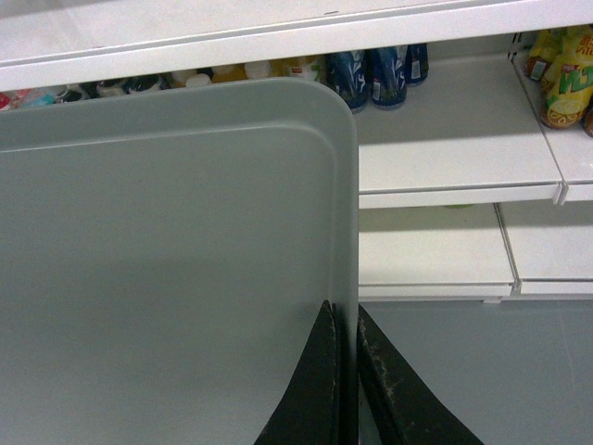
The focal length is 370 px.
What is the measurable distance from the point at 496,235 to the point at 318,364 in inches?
35.10

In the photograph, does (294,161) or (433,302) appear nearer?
(294,161)

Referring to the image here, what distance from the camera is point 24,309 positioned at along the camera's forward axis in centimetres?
12.6

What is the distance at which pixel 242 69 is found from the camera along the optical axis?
2.132 feet

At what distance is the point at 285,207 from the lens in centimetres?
12.9

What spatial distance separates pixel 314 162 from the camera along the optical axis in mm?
136

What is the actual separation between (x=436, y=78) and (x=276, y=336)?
819 millimetres

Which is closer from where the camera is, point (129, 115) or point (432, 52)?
point (129, 115)

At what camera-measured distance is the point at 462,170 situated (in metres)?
0.638

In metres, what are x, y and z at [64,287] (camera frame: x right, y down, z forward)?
(-0.083, 0.020, 0.128)

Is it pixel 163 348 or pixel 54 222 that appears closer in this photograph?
pixel 163 348

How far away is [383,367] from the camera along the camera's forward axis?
0.241 ft

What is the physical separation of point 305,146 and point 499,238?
0.836 m

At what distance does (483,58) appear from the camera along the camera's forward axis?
2.584 feet

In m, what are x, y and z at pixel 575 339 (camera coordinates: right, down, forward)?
(0.628, 0.252, 0.850)

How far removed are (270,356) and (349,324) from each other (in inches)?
1.03

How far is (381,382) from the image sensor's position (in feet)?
0.229
